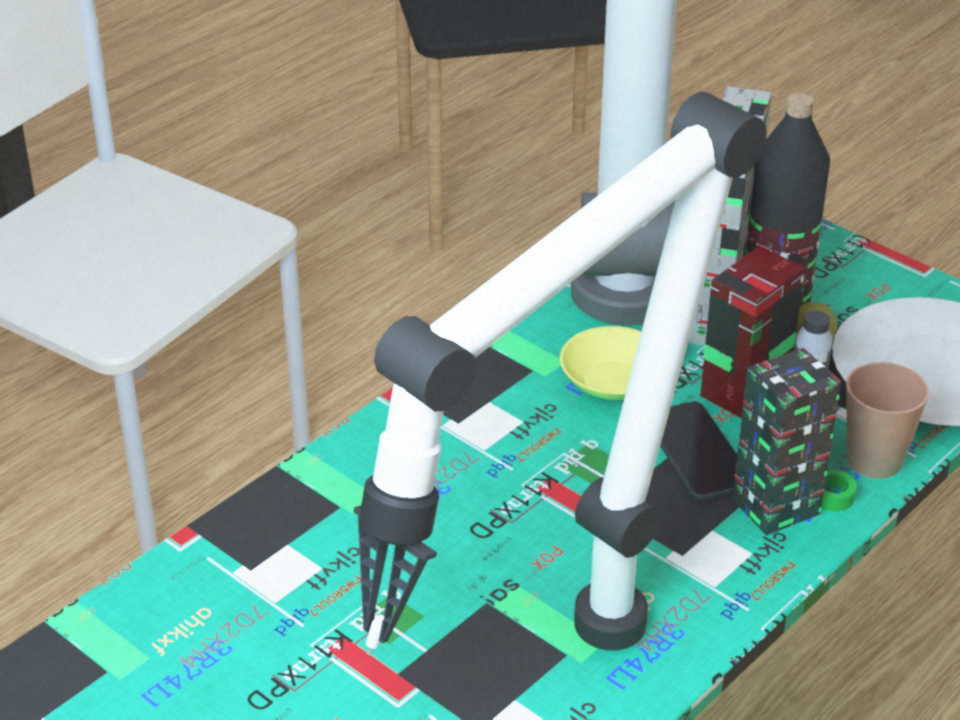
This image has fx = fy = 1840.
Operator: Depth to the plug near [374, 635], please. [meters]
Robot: 1.61
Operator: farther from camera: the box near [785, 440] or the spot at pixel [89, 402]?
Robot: spot at pixel [89, 402]
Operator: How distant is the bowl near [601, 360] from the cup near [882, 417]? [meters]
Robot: 0.38
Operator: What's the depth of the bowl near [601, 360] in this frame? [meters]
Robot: 2.25
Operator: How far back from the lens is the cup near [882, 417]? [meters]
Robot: 2.02
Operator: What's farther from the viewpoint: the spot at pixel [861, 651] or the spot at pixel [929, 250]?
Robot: spot at pixel [929, 250]
